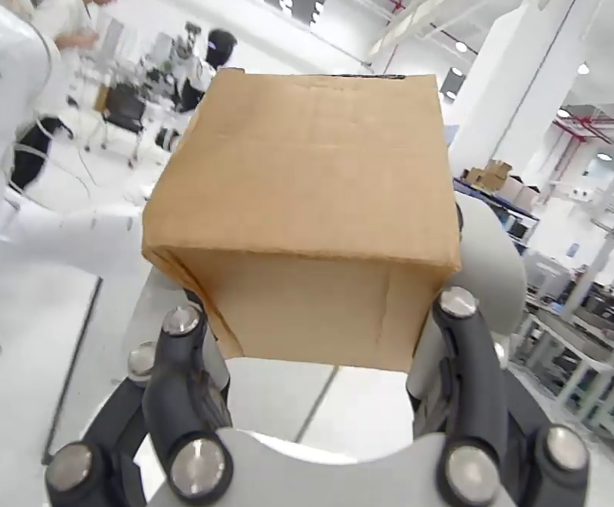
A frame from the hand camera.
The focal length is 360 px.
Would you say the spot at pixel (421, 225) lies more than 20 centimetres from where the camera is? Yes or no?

No.

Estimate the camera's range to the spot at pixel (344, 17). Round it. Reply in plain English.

Depth: 666 centimetres.

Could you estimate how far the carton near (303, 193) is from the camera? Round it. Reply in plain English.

The depth is 9 centimetres.

